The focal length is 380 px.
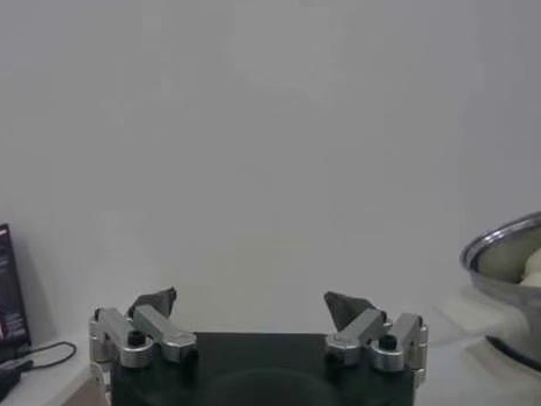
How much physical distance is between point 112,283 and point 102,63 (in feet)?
1.433

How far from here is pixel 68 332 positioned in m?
0.759

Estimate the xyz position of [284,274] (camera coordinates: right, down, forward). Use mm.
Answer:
(24, 131, 708)

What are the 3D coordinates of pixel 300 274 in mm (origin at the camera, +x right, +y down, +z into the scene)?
(53, 130, 705)

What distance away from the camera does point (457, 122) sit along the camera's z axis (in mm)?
656

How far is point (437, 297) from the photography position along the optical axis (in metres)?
0.683

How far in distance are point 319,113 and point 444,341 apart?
451 millimetres

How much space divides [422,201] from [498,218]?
123 millimetres

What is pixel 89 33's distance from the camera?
2.352ft

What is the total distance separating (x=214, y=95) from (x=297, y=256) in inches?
13.04

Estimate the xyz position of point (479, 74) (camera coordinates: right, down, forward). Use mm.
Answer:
(336, -208, 646)

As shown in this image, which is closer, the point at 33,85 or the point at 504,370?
the point at 504,370

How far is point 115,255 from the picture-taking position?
2.427 ft

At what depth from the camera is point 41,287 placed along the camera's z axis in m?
0.763

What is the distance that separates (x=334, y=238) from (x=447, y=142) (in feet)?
0.810

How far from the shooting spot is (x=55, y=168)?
74.1 cm

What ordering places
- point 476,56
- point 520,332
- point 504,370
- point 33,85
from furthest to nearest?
1. point 33,85
2. point 476,56
3. point 504,370
4. point 520,332

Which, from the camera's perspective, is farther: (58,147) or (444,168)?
(58,147)

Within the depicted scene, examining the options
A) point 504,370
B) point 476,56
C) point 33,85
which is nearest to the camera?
point 504,370

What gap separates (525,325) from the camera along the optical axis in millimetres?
324

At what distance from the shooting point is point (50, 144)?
0.739 metres

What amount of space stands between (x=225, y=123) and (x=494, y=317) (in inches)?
20.18

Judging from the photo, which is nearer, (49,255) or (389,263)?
(389,263)
